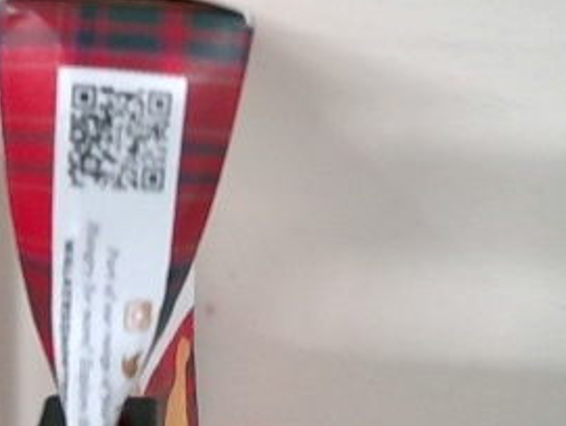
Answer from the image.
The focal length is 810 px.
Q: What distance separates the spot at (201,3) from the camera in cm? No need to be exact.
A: About 13 centimeters
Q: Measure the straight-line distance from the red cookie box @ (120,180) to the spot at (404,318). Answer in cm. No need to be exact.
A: About 14 centimeters
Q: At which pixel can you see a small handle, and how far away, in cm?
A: This image doesn't seem to have a small handle in it.
